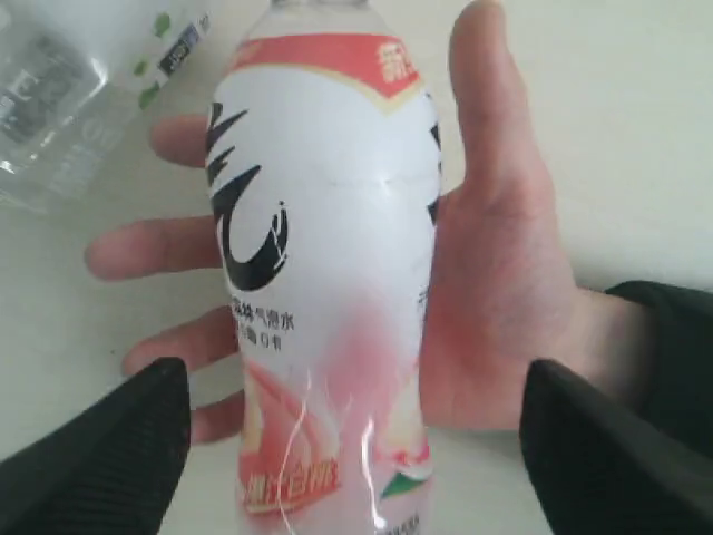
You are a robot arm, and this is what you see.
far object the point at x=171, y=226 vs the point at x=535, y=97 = point at x=535, y=97
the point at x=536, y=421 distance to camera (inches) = 4.4
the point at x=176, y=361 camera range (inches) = 4.4
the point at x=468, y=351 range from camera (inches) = 7.1
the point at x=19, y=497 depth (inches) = 2.6
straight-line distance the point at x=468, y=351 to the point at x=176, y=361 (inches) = 3.9
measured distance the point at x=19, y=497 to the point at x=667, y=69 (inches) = 11.3
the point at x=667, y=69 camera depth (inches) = 10.1
